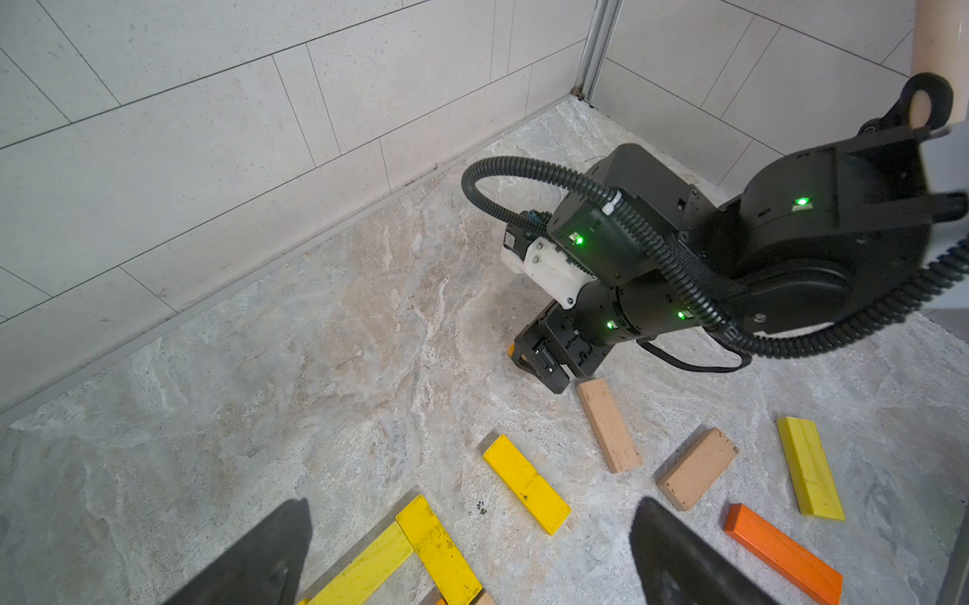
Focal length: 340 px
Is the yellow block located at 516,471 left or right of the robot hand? right
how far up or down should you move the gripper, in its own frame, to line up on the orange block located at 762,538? down by 22.7 centimeters
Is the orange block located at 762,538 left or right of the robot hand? right
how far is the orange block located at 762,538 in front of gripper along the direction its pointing 13.1 centimeters
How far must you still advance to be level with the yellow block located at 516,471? 16.5 centimeters
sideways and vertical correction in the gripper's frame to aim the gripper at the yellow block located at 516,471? right by 4.4 centimeters; down by 18.3 centimeters
